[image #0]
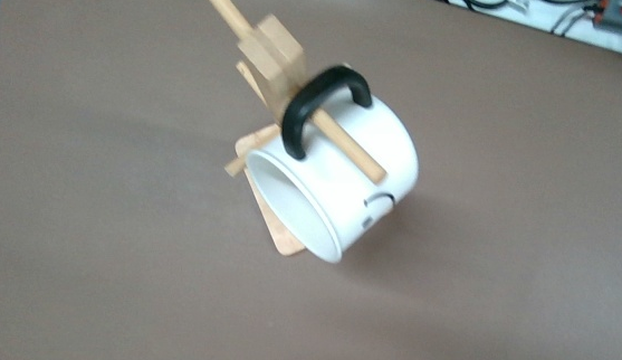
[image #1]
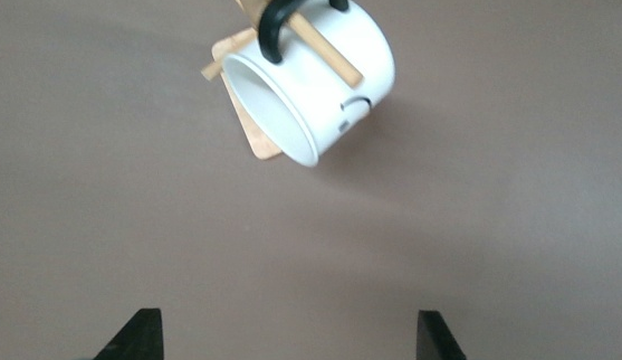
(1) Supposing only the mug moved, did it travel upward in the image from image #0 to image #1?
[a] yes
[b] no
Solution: a
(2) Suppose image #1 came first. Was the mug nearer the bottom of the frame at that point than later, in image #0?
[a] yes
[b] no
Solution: b
